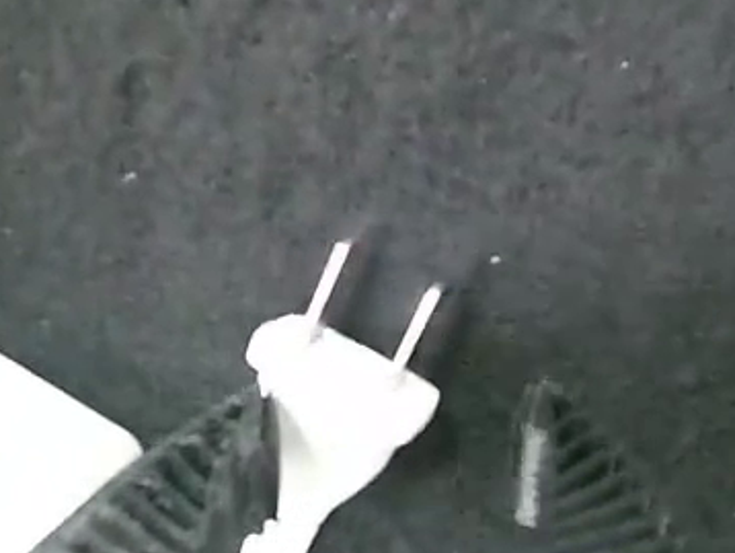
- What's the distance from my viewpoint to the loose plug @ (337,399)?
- Roughly 11.6 cm.
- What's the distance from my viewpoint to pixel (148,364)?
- Roughly 12.7 cm.
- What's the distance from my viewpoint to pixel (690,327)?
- Roughly 11.7 cm.
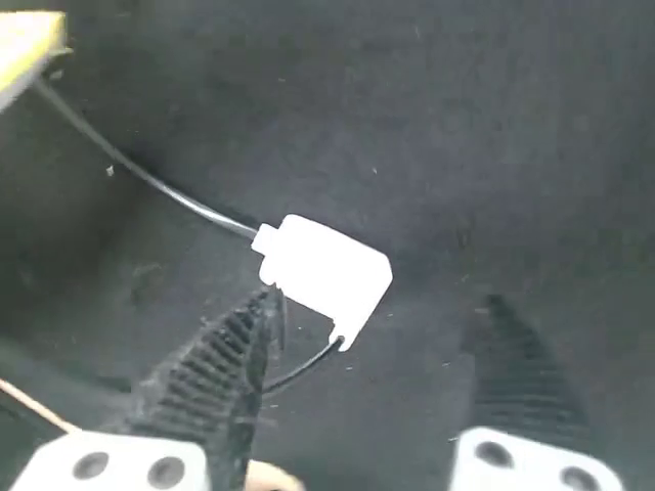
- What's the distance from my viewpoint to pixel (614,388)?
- Roughly 22.6 cm.
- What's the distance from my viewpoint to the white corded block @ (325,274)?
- Roughly 17.6 cm.
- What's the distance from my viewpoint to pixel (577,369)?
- Roughly 22.2 cm.
